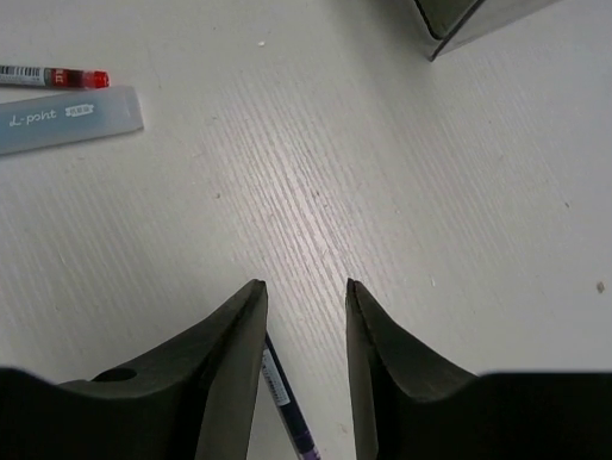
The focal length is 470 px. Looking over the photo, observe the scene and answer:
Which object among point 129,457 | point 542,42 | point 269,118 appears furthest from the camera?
point 542,42

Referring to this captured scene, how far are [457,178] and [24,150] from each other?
0.234 metres

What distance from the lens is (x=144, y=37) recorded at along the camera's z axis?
0.255m

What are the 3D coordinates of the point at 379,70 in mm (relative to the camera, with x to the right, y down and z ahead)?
(43, -93, 274)

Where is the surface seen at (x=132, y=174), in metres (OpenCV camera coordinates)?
(-0.090, -0.029, 0.246)

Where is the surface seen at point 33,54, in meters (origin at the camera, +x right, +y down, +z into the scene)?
(-0.140, -0.090, 0.245)

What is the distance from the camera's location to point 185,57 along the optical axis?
25.7 centimetres

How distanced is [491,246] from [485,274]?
1.8 centimetres

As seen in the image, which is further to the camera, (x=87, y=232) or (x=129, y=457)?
(x=87, y=232)

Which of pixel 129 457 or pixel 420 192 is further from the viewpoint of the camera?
pixel 420 192

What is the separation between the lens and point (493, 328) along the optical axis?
0.266m

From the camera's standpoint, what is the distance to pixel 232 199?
0.828 ft

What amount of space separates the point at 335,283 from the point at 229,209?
0.070m

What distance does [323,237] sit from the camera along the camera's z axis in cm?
25.7

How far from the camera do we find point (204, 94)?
257 mm

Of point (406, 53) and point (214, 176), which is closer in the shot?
point (214, 176)

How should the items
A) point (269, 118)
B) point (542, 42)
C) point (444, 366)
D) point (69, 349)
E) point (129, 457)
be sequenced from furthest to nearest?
point (542, 42) > point (269, 118) > point (69, 349) > point (444, 366) > point (129, 457)

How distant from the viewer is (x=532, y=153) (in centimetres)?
28.4

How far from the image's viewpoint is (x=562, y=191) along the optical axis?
0.932 feet

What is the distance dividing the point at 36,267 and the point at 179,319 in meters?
0.074

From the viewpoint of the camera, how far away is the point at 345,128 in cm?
26.7

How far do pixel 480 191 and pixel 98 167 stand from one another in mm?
214

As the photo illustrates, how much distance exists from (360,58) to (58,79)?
0.161m
